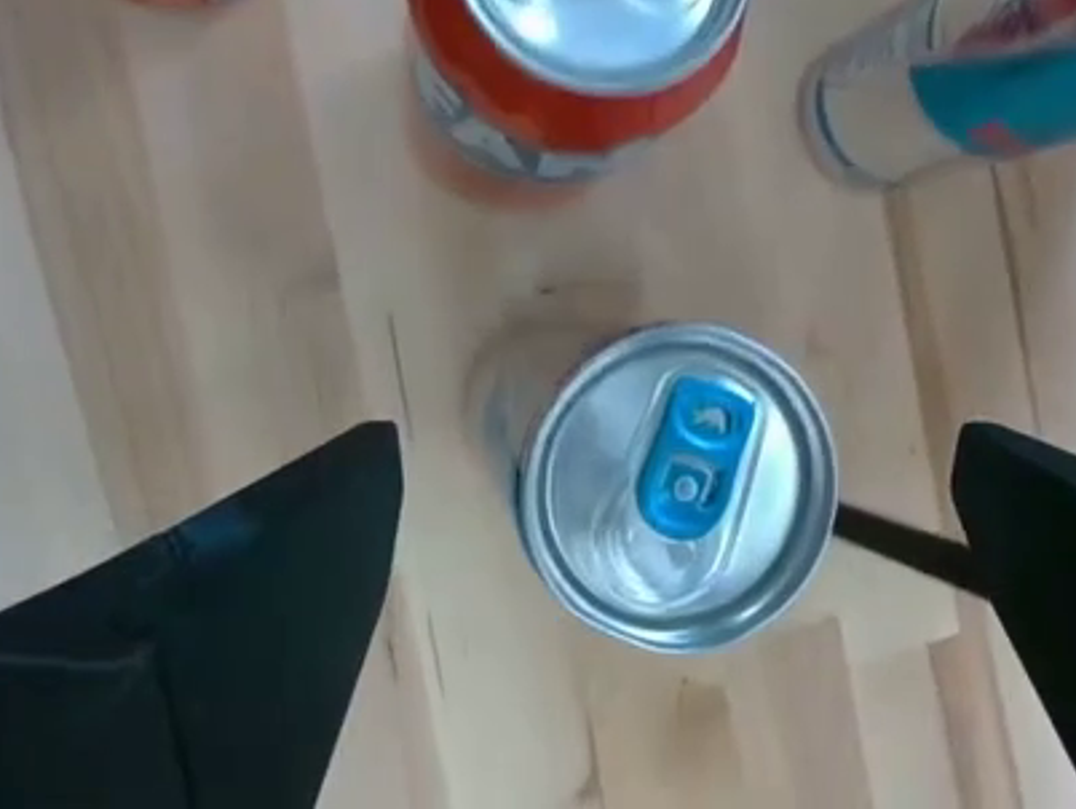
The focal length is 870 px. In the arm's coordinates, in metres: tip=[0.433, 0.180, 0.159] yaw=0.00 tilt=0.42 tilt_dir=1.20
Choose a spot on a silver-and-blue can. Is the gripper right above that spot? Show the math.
Silver-and-blue can: at (678, 483)
Spot straight below the gripper: (659, 441)
Offset right in the image ≈ 0.003 m
Offset up in the image ≈ -0.007 m
Image right, in the arm's axes = (cos(yaw), sin(yaw)) = (cos(0.00), sin(0.00)) = (1.000, 0.000)
Image up, in the arm's axes = (-sin(yaw), cos(yaw)) = (0.000, 1.000)
Move = offset right × image right + offset up × image up = 0.003 × (1.000, 0.000) + (-0.007) × (0.000, 1.000) = (0.003, -0.007) m
New position = tip + move = (0.433, 0.180) + (0.003, -0.007) = (0.436, 0.173) m
Length of the move = √(0.003² + (-0.007)²) = 0.008 m
Lined up (within 0.02 m)? 0.008 < 0.02, so yes
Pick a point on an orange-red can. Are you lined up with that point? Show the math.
Orange-red can: at (579, 6)
Spot straight below the gripper: (659, 441)
Offset right in the image ≈ -0.012 m
Offset up in the image ≈ 0.071 m
Image right, in the arm's axes = (cos(yaw), sin(yaw)) = (cos(0.00), sin(0.00)) = (1.000, 0.000)
Image up, in the arm's axes = (-sin(yaw), cos(yaw)) = (0.000, 1.000)
Move = offset right × image right + offset up × image up = -0.012 × (1.000, 0.000) + 0.071 × (0.000, 1.000) = (-0.012, 0.071) m
New position = tip + move = (0.433, 0.180) + (-0.012, 0.071) = (0.421, 0.251) m
Length of the move = √((-0.012)² + 0.071²) = 0.072 m
Lined up (within 0.02 m)? 0.072 ≥ 0.02, so no
